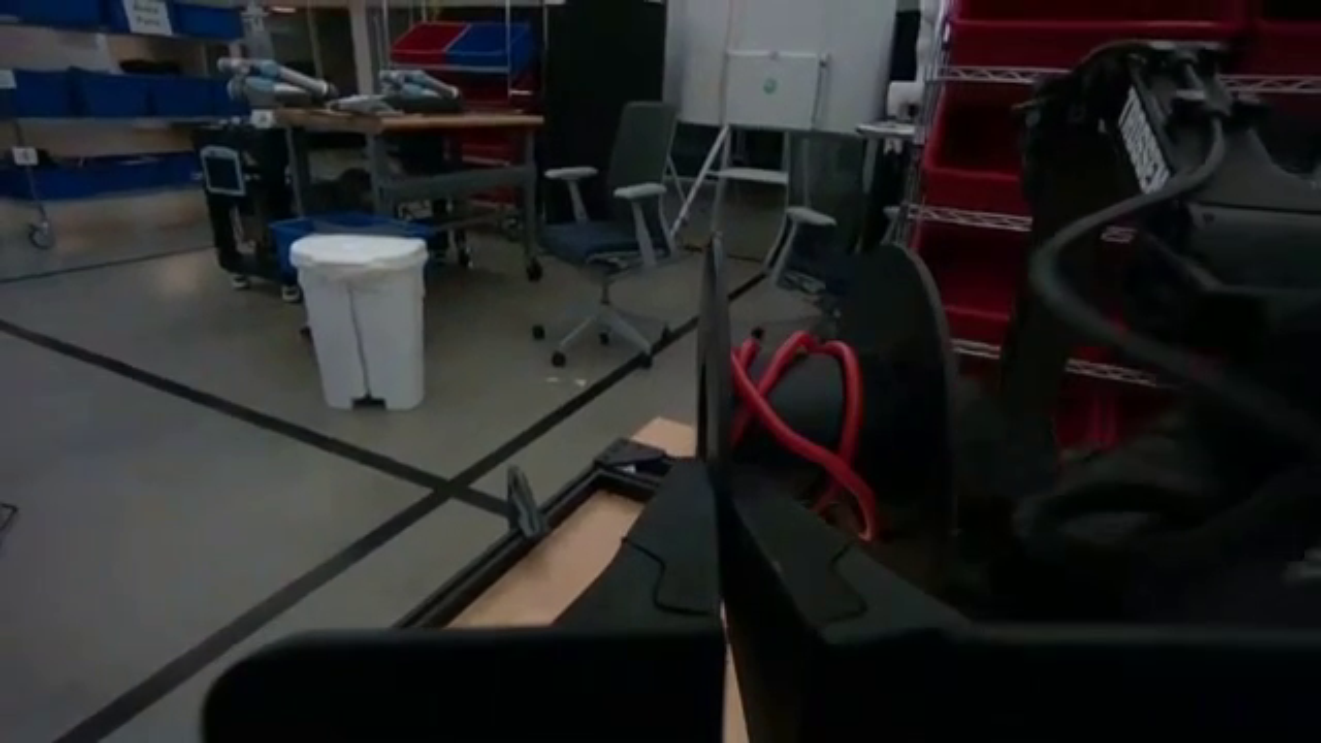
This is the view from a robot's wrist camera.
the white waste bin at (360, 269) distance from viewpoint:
2251 mm
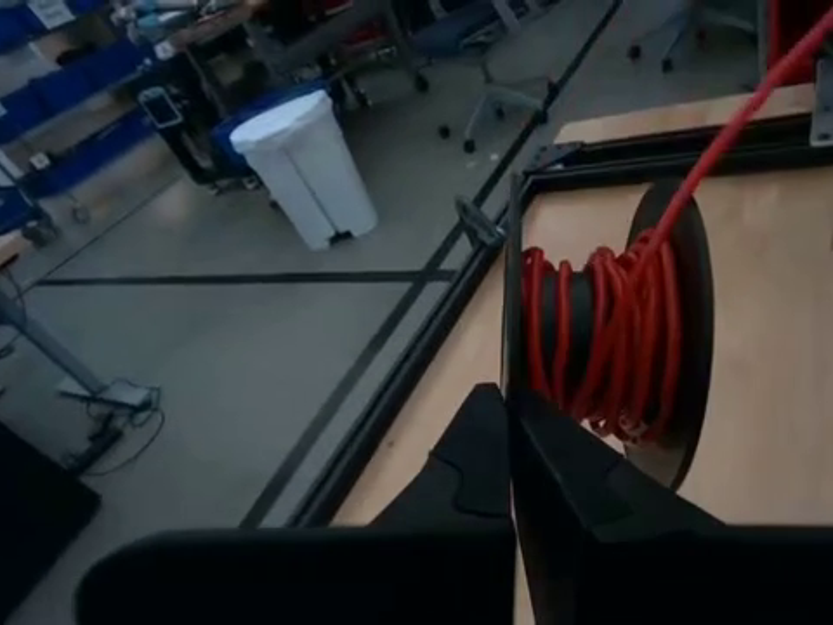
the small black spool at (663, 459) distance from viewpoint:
122 mm
